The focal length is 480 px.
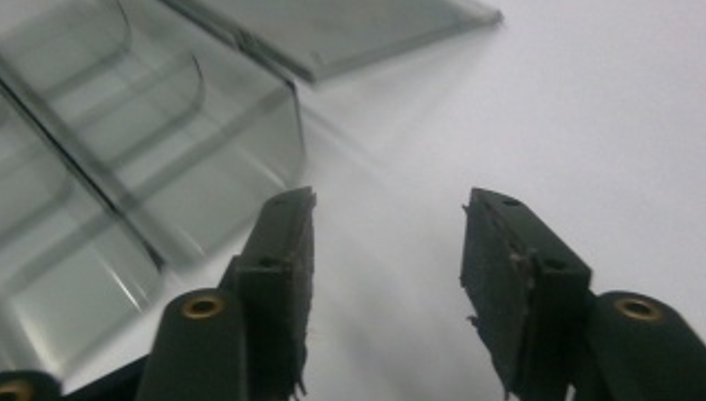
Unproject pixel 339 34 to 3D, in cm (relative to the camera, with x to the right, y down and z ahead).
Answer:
(-0.6, -7.9, 23.0)

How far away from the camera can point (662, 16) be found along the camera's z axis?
231mm

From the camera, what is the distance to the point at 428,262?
159mm

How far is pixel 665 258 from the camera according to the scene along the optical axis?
0.157m

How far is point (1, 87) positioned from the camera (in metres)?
0.201

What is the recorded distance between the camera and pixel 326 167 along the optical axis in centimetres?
18.3

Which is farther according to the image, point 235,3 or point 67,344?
point 235,3

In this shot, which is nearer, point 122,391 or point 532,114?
point 122,391

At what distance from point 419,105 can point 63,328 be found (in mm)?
152

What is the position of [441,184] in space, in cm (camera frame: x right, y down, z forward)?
(3.2, -0.6, 17.7)

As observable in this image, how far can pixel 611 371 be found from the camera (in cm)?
6.1

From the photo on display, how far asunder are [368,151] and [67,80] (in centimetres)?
14.0

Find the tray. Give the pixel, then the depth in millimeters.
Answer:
[96,142], 192 millimeters

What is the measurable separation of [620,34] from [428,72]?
0.305ft

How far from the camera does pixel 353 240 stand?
0.539ft

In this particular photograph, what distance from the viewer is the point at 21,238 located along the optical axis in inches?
6.55

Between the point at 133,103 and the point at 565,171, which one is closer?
the point at 565,171

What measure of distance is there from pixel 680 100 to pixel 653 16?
58 millimetres
